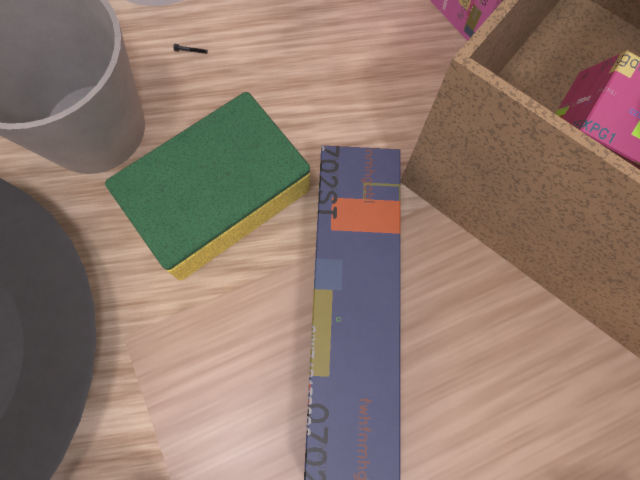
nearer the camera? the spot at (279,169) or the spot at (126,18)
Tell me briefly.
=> Going with the spot at (279,169).
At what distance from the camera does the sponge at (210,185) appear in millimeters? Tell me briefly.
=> It's about 270 mm away.
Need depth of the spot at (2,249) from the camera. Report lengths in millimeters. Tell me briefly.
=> Roughly 282 mm from the viewpoint.
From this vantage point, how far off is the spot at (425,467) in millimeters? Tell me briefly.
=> About 261 mm from the camera.
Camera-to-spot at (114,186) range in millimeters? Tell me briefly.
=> I'd estimate 269 mm.
